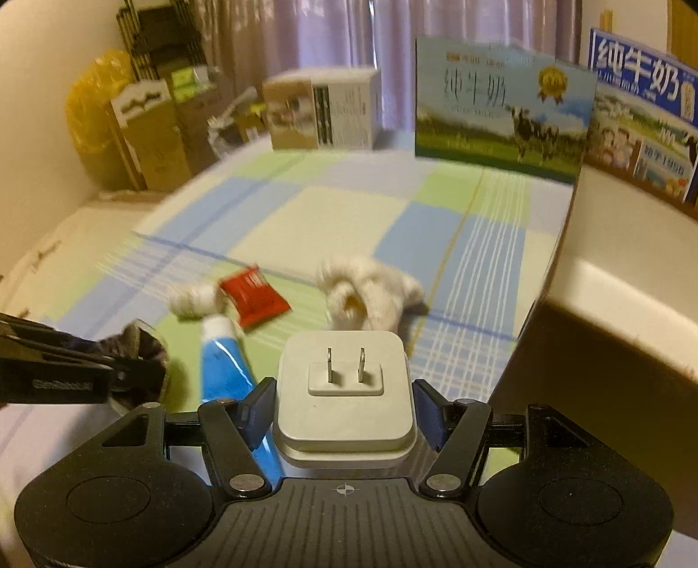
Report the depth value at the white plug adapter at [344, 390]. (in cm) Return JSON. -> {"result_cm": 11.8}
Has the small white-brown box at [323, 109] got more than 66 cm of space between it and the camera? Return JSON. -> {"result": false}
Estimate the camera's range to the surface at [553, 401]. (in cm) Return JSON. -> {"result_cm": 13.4}
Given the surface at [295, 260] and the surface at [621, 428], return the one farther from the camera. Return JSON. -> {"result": "surface at [295, 260]"}
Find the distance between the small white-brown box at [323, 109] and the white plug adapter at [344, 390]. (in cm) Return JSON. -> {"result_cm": 50.1}
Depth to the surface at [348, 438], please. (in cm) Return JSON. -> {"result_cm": 10.5}
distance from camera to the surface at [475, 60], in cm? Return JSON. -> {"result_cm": 37.6}
